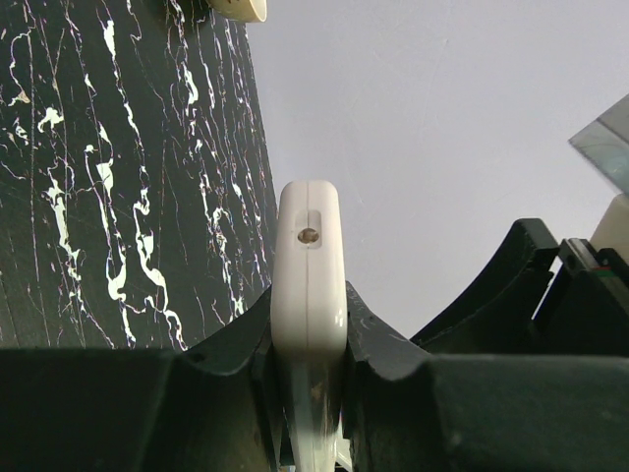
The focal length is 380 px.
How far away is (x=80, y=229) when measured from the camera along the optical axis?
0.23m

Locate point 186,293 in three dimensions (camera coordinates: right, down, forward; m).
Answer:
(-0.117, 0.049, 0.346)

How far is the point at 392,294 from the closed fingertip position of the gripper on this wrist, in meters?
0.63

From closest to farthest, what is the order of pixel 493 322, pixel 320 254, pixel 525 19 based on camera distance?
pixel 320 254, pixel 493 322, pixel 525 19

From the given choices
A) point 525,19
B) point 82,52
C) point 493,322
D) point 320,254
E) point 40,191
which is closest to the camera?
point 320,254

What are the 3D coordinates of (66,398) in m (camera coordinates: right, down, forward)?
(-0.021, 0.013, 0.032)

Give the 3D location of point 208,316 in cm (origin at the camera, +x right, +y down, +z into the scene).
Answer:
(-10.6, 7.6, 38.0)

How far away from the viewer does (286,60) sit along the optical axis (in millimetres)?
703

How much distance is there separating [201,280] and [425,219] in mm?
473

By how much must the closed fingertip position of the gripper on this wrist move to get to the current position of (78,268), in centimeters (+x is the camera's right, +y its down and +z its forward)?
(-14.0, -0.2, 7.8)

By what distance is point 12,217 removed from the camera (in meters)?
0.19

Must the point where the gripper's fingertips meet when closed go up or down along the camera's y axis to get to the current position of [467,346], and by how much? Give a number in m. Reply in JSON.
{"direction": "down", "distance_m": 0.032}

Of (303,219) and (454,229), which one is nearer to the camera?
(303,219)

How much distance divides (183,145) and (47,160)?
0.17 m

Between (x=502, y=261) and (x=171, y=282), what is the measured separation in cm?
25.8

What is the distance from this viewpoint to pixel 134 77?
308 millimetres

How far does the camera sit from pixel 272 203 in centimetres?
66.3

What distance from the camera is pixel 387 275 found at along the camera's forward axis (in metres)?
0.75

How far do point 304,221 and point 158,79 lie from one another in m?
0.32

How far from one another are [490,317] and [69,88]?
27.6 centimetres

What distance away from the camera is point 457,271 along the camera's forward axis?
727 mm

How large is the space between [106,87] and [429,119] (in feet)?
1.82

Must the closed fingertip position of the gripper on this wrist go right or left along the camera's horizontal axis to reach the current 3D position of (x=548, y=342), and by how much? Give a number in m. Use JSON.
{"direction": "right", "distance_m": 0.101}

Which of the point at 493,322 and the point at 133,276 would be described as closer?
the point at 493,322

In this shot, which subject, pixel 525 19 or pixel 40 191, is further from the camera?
pixel 525 19

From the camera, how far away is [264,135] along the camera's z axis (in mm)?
685

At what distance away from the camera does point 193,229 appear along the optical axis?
37.3 cm
